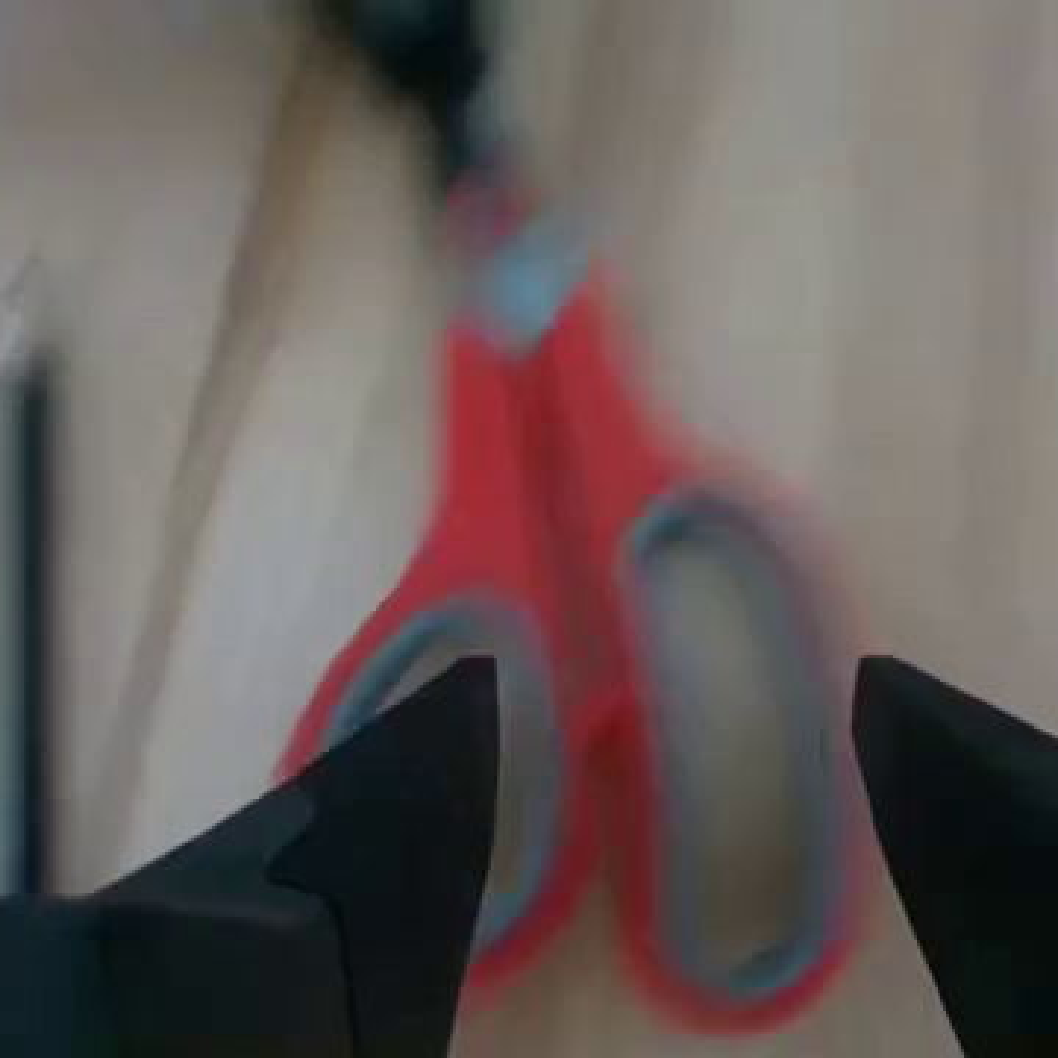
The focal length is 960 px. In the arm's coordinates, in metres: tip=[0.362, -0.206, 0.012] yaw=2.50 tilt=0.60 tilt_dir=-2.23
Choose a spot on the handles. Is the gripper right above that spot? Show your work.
Handles: at (618, 706)
Going straight down, the gripper lands at: (668, 715)
Error right in the image ≈ -0.007 m
Error up in the image ≈ 0.001 m
Image right, in the arm's axes = (cos(yaw), sin(yaw)) = (cos(2.50), sin(2.50)) = (-0.801, 0.598)
Image up, in the arm's axes = (-sin(yaw), cos(yaw)) = (-0.598, -0.801)
Move = error right · image right + error up · image up = -0.007 · (-0.801, 0.598) + 0.001 · (-0.598, -0.801) = (0.005, -0.005) m
Target = tip + move = (0.362, -0.206) + (0.005, -0.005) = (0.367, -0.211) m
Length of the move = √(0.005² + (-0.005)²) = 0.007 m
Lined up (within 0.02 m)? 0.007 < 0.02, so yes
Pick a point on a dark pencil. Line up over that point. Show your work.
Dark pencil: at (22, 615)
Going straight down, the gripper lands at: (668, 715)
Error right in the image ≈ -0.090 m
Error up in the image ≈ 0.014 m
Image right, in the arm's axes = (cos(yaw), sin(yaw)) = (cos(2.50), sin(2.50)) = (-0.801, 0.598)
Image up, in the arm's axes = (-sin(yaw), cos(yaw)) = (-0.598, -0.801)
Move = error right · image right + error up · image up = -0.090 · (-0.801, 0.598) + 0.014 · (-0.598, -0.801) = (0.064, -0.065) m
Target = tip + move = (0.362, -0.206) + (0.064, -0.065) = (0.426, -0.271) m
Length of the move = √(0.064² + (-0.065)²) = 0.091 m
Lined up before moving (within 0.02 m)? 0.091 ≥ 0.02, so no
